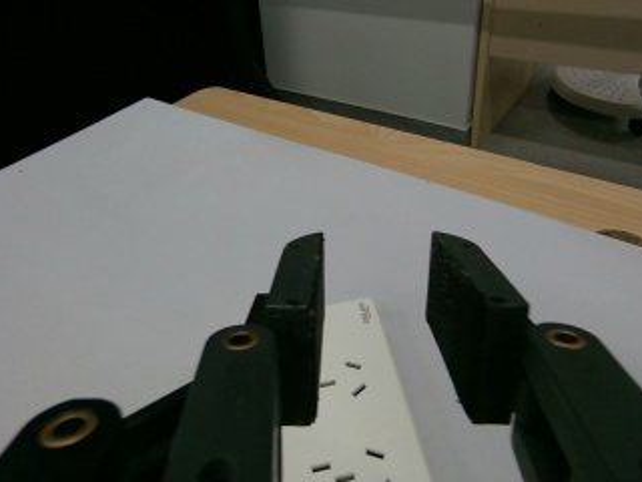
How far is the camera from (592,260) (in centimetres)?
27.6

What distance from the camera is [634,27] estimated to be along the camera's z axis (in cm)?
103.9

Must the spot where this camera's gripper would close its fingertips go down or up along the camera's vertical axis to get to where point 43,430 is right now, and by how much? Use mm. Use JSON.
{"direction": "down", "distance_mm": 18}

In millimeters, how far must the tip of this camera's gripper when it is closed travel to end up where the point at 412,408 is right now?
138

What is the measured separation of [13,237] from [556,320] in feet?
1.386

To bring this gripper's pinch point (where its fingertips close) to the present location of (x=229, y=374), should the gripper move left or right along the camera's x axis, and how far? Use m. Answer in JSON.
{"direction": "left", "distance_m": 0.027}

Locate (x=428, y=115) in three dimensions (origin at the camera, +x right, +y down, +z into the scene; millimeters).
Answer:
(373, -435, 1496)

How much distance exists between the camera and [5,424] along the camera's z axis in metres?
0.246

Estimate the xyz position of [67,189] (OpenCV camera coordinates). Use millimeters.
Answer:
(-244, -49, 429)

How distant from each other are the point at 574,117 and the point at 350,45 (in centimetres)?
86.4

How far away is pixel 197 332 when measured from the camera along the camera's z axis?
276 mm

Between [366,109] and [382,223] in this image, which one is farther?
[366,109]

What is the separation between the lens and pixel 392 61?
1440mm

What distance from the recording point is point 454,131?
1474mm

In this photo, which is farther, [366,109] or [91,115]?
[366,109]

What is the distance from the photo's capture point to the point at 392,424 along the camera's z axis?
19.0 centimetres

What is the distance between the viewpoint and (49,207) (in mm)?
408

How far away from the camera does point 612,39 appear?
1.079 metres

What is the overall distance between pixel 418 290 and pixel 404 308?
0.69 inches

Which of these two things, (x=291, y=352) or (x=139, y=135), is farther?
(x=139, y=135)

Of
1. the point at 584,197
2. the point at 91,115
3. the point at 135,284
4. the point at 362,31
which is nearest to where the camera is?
the point at 135,284

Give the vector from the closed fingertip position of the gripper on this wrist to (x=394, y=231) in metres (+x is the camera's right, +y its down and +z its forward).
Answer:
(0.041, -0.013, 0.210)

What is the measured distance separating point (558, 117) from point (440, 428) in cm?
168.3

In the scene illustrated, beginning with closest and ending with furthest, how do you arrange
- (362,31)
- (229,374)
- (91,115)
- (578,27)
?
(229,374), (91,115), (578,27), (362,31)

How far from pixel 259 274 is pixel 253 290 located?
0.60 inches

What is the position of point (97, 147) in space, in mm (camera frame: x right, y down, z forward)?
(-246, -103, 489)

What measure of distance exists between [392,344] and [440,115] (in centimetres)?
136.5
